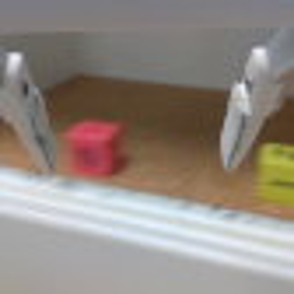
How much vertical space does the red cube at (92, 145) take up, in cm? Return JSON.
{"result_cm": 3.9}
